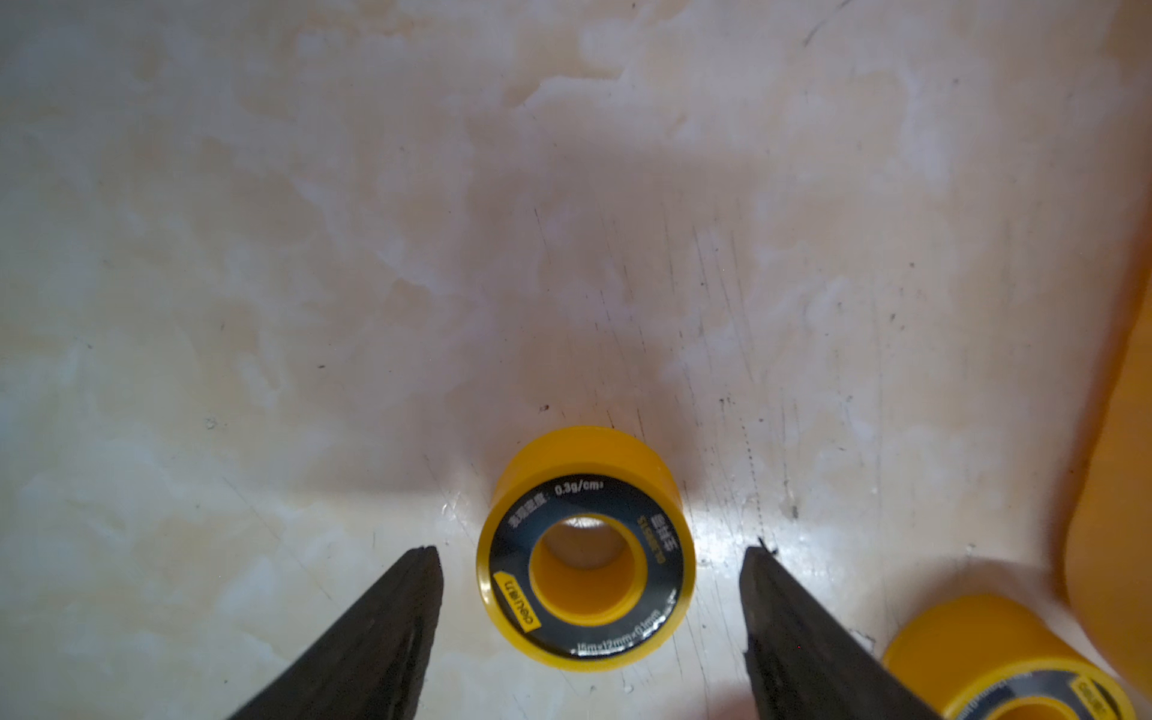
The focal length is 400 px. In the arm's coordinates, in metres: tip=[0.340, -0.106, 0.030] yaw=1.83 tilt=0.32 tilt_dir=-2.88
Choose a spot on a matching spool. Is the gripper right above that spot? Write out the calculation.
Matching spool: at (978, 656)
Where the gripper would land: (579, 534)
Offset right in the image: about 0.101 m
Offset up in the image: about -0.025 m
Image right, in the arm's axes = (cos(yaw), sin(yaw)) = (cos(1.83), sin(1.83)) = (-0.256, 0.967)
Image up, in the arm's axes = (-sin(yaw), cos(yaw)) = (-0.967, -0.256)
Move = offset right * image right + offset up * image up = 0.101 * (-0.256, 0.967) + (-0.025) * (-0.967, -0.256) = (-0.002, 0.104) m
New position = tip + move = (0.340, -0.106) + (-0.002, 0.104) = (0.338, -0.002) m
Distance to move = sqrt((-0.002)^2 + 0.104^2) = 0.104 m
Lined up (within 0.02 m)? 0.104 >= 0.02, so no
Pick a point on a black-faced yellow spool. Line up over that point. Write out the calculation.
Black-faced yellow spool: at (585, 603)
Where the gripper would land: (579, 534)
Offset right in the image: about 0.002 m
Offset up in the image: about -0.010 m
Image right, in the arm's axes = (cos(yaw), sin(yaw)) = (cos(1.83), sin(1.83)) = (-0.256, 0.967)
Image up, in the arm's axes = (-sin(yaw), cos(yaw)) = (-0.967, -0.256)
Move = offset right * image right + offset up * image up = 0.002 * (-0.256, 0.967) + (-0.010) * (-0.967, -0.256) = (0.009, 0.004) m
New position = tip + move = (0.340, -0.106) + (0.009, 0.004) = (0.349, -0.102) m
Distance to move = sqrt(0.009^2 + 0.004^2) = 0.010 m
Lined up before the move (within 0.02 m)? 0.010 < 0.02, so yes
